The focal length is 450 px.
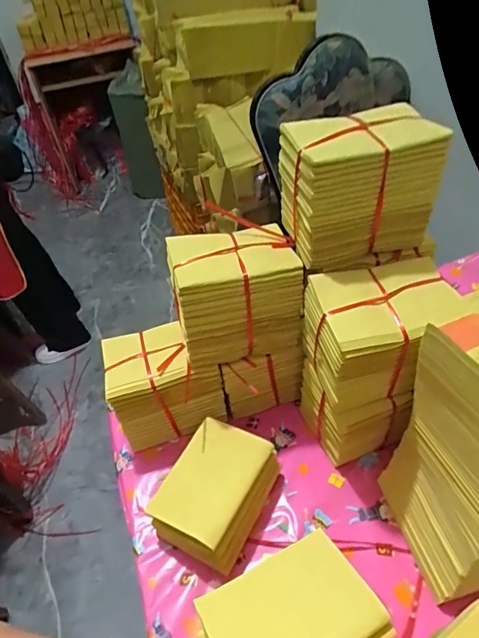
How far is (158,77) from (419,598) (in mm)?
1856

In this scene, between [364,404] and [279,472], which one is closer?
[364,404]

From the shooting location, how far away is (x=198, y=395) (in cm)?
66.5

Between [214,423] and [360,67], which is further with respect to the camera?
[360,67]

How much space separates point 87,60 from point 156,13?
0.95 metres

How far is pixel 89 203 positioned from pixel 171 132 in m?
1.01

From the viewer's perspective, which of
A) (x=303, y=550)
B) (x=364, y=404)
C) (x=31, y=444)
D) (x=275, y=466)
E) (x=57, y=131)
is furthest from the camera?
(x=57, y=131)

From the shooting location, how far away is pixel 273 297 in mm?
577

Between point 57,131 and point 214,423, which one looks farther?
point 57,131

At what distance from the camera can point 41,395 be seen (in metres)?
1.73

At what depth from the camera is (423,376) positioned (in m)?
0.47

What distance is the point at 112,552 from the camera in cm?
134.5

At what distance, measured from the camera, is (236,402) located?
0.70m

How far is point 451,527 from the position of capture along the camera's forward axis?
499 millimetres

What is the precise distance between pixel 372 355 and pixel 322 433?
21.9 cm

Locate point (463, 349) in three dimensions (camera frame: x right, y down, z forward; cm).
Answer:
(19.9, 2.7, 39.7)

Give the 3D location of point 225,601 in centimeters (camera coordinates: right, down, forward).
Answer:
(-1.4, 29.2, 45.9)

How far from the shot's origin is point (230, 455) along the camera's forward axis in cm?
61.7

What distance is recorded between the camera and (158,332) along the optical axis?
70.7cm

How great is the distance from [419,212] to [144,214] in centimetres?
219.9

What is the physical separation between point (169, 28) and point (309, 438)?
56.63 inches

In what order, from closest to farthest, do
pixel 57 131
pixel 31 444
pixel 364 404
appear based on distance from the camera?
pixel 364 404 → pixel 31 444 → pixel 57 131

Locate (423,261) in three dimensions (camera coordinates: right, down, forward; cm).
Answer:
(22.8, -7.1, 55.1)
